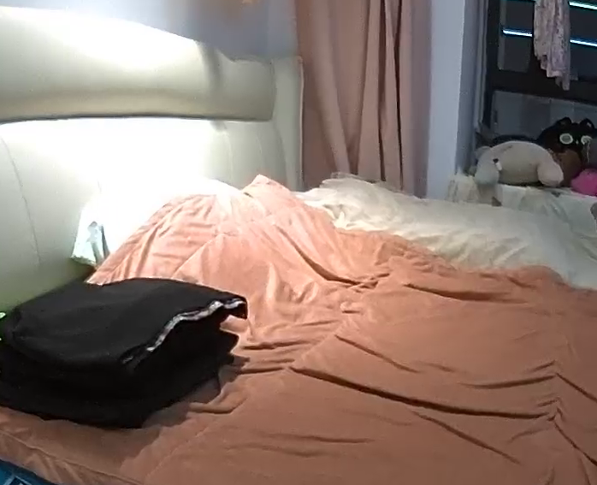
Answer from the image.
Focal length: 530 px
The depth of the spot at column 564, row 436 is 55.7 cm.
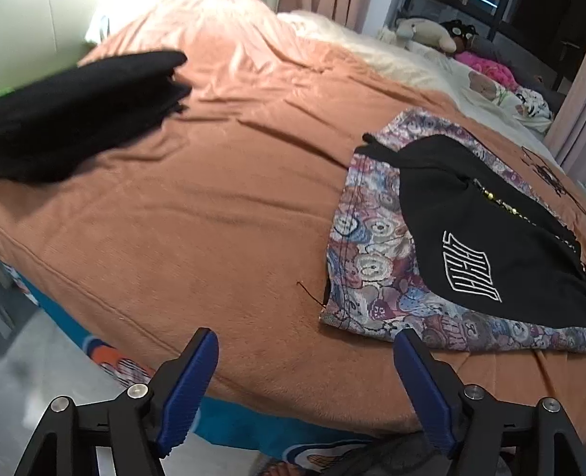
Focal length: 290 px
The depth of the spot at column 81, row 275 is 17.4 cm.
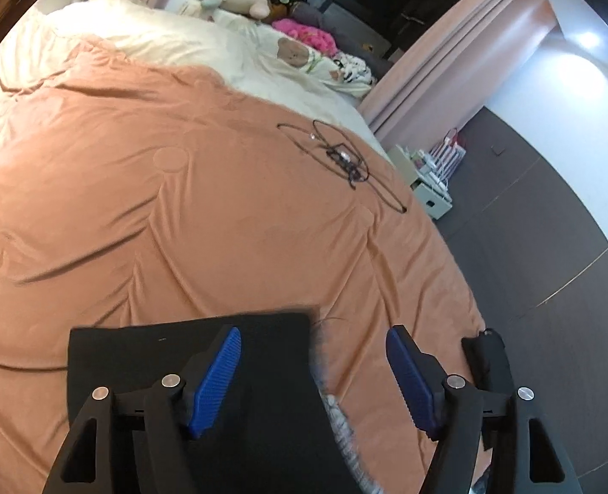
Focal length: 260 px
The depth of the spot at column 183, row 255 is 27.3 cm.
